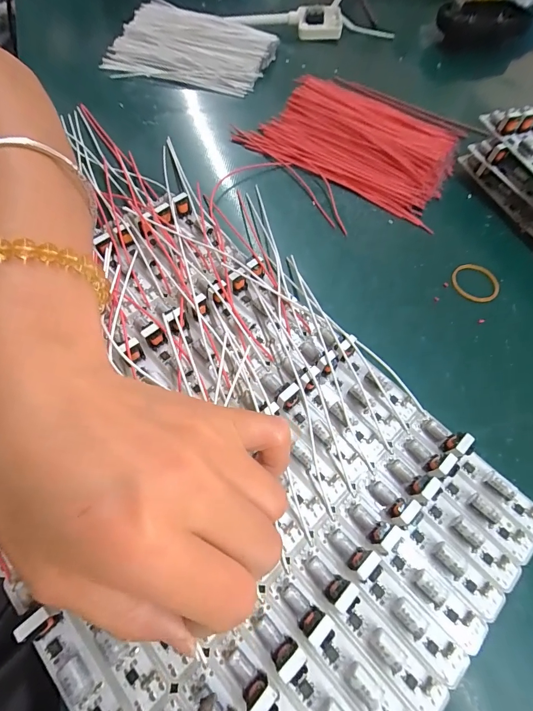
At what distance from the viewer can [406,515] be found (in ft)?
0.516

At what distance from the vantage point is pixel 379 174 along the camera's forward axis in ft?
0.945

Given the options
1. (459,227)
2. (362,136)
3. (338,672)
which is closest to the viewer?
(338,672)

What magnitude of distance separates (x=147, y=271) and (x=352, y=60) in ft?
1.421

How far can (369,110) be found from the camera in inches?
12.55

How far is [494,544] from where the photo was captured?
16.4 centimetres

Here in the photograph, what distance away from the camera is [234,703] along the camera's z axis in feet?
0.435

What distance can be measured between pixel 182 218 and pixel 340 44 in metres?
0.343

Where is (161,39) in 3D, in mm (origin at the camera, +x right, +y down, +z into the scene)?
(-109, -331, 371)

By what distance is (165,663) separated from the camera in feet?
0.450

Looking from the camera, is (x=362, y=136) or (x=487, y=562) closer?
(x=487, y=562)

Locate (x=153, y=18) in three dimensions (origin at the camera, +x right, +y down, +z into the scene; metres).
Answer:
(-0.126, -0.376, 0.396)

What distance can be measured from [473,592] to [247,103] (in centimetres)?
40.8

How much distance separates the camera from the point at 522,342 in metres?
0.222

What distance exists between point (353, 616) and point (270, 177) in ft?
0.961

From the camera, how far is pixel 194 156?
0.371m

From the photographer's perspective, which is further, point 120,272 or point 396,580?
point 120,272

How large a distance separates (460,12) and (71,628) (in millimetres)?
660

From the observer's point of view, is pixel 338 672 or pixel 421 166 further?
pixel 421 166

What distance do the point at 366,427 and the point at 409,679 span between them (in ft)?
0.331

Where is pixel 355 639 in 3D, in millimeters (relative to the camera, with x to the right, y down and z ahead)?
(36, 116, 145)

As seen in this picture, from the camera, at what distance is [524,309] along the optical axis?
0.769ft

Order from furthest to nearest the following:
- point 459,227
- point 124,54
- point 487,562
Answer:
point 124,54, point 459,227, point 487,562
